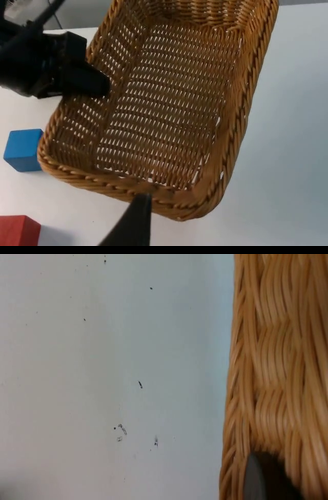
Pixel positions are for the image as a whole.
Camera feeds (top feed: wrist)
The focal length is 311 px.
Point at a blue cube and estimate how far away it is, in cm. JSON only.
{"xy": [23, 149], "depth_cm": 47.8}
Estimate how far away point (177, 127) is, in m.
0.386
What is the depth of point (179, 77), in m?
0.425
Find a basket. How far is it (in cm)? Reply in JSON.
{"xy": [169, 117], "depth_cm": 39.5}
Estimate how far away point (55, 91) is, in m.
0.329
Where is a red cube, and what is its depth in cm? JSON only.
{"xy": [18, 230], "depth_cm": 41.3}
